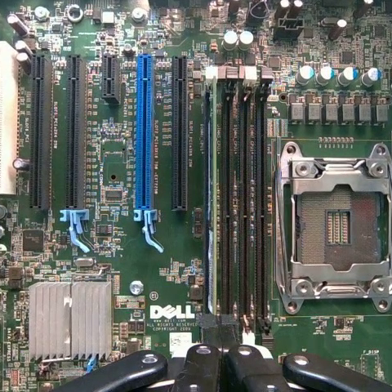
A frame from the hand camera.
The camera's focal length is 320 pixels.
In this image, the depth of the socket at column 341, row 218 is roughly 19 centimetres.
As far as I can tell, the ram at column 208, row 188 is 19 centimetres from the camera.
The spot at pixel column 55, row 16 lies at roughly 20 centimetres from the camera.
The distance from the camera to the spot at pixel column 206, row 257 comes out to 19 centimetres.
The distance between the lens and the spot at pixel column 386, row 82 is 20 centimetres.
